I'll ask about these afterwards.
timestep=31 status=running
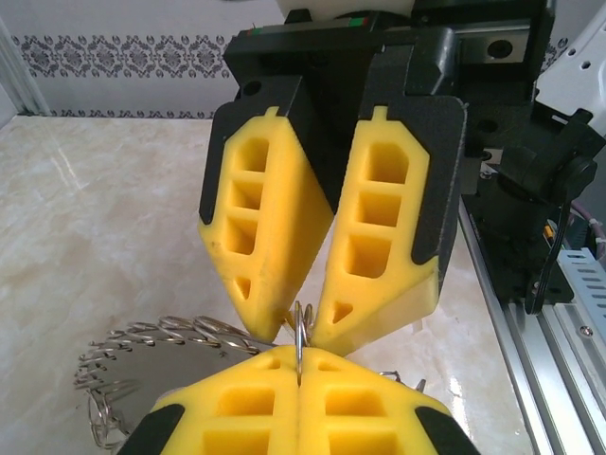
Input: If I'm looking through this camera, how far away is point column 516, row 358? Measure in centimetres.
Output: 32.0 cm
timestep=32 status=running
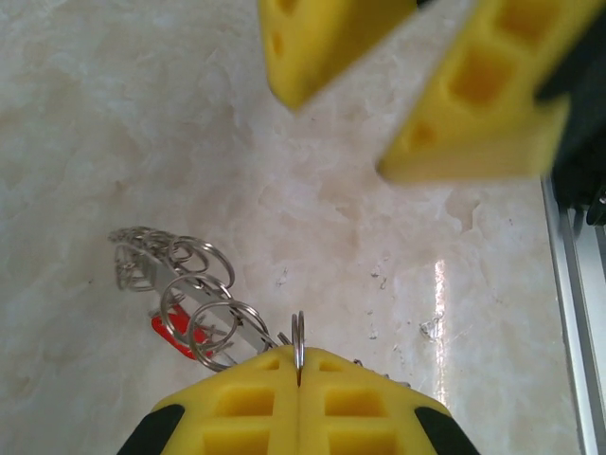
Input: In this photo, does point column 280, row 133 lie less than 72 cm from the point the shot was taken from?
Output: Yes
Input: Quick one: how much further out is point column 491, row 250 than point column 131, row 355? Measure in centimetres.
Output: 4.7 cm
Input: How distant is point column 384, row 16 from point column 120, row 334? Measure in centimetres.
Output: 25.0 cm
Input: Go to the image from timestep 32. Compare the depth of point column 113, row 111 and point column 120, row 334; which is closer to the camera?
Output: Point column 120, row 334
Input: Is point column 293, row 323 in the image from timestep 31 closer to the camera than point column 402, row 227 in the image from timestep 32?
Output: Yes
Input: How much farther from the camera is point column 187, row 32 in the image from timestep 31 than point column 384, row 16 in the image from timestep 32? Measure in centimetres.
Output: 48.6 cm
